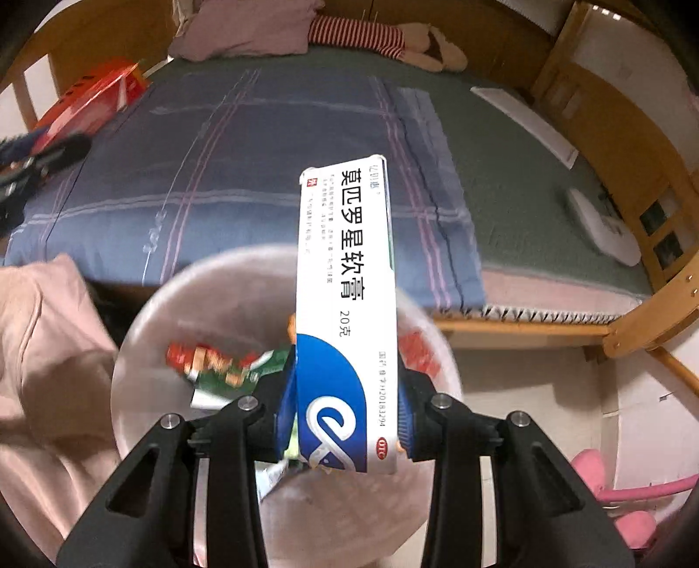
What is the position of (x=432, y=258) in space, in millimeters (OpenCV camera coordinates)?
(113, -34, 339)

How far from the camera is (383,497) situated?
7.43 inches

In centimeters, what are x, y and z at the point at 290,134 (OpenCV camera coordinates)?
(-10.0, -26.6, 41.7)

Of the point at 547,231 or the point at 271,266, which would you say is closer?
the point at 271,266

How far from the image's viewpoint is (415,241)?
347mm

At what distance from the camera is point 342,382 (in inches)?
3.73

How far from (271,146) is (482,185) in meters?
0.39

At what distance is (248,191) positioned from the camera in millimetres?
341

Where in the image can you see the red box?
[92, 101]

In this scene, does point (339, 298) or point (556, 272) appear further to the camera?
point (556, 272)

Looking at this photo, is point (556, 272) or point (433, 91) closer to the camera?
point (556, 272)

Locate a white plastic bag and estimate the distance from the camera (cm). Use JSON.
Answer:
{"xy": [131, 350], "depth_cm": 15.5}

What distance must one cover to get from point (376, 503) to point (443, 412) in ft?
0.65

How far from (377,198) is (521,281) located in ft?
1.22

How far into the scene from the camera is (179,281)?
0.18 meters

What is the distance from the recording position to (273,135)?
0.41 m

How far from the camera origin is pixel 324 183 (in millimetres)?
115

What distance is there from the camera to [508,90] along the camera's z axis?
98.8 centimetres

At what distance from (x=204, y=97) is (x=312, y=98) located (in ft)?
0.89
